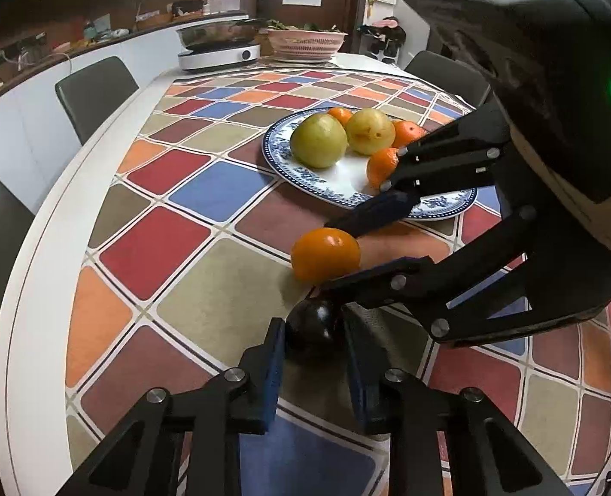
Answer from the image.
The camera sees point (459, 195) at a depth of 0.20 meters.
The camera sees point (357, 65) at a depth of 0.71 meters.
The camera sees point (171, 160) at a depth of 0.24 meters.
The camera sees point (233, 246) at a depth of 0.17 meters.
The camera sees point (530, 222) at a depth of 0.07 meters.
